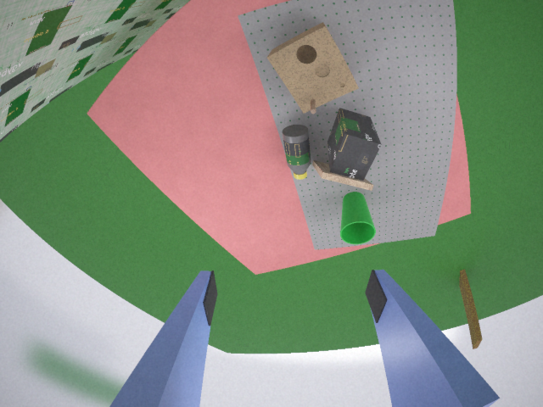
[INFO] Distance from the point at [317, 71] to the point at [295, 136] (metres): 0.14
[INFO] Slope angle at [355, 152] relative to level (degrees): 0
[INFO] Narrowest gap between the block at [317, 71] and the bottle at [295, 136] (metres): 0.06
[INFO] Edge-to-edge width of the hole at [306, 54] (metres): 0.03
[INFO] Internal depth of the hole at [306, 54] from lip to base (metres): 0.03
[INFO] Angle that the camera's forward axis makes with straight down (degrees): 45
